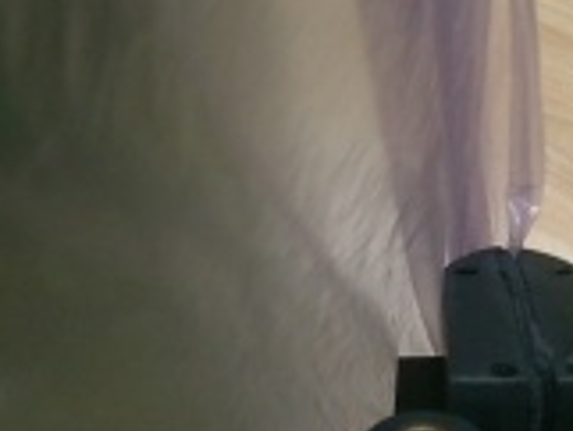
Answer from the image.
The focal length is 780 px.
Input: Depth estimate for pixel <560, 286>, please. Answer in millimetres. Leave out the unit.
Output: 105
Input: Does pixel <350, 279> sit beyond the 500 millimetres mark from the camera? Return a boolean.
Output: False
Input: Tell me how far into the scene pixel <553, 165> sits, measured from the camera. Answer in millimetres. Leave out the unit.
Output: 229
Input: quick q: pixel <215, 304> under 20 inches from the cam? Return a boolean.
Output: True
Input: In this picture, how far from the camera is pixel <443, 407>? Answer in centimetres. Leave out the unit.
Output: 8.6
